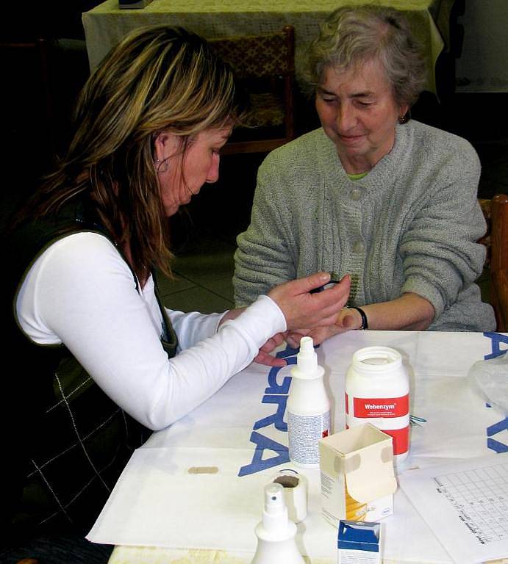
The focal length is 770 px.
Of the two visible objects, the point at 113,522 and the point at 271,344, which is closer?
the point at 113,522

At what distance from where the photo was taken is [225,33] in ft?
12.4

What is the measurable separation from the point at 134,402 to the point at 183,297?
2198mm

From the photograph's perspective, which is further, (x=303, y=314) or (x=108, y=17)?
(x=108, y=17)

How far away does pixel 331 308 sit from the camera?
1415 mm

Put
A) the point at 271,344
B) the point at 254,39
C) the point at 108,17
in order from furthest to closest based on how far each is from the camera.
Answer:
the point at 108,17 > the point at 254,39 > the point at 271,344

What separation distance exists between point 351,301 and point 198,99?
2.59 ft

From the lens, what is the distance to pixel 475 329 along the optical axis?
5.98 feet

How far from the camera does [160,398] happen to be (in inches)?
46.0

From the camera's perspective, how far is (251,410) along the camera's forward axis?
4.08 feet

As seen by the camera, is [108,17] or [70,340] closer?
[70,340]

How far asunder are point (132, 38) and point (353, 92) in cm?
65

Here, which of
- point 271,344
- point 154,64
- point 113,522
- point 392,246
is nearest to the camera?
point 113,522

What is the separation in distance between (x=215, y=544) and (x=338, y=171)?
1113 millimetres

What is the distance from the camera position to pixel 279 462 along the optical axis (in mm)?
1095

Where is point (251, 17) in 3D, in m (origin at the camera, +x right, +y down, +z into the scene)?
(-0.01, -1.28, 3.70)

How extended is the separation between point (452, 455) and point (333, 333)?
1.42 ft

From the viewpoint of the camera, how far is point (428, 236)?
1724mm

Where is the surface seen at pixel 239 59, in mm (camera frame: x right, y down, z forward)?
(-62, -938, 3230)

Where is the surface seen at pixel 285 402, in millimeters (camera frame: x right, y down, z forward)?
(52, 198, 1262)

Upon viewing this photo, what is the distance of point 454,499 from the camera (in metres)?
0.98

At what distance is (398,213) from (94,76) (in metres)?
0.83

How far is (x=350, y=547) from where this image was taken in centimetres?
80
